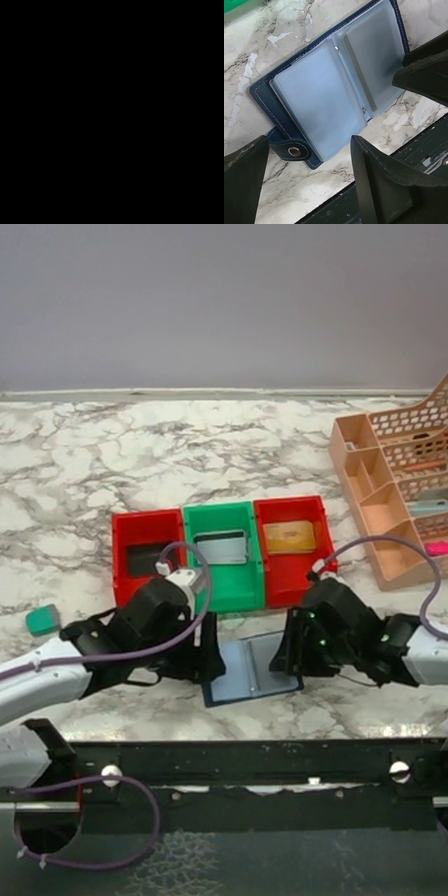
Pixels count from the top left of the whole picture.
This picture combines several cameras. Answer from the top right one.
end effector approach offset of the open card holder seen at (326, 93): 0.045 metres
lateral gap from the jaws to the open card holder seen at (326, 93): right: 0.013 metres
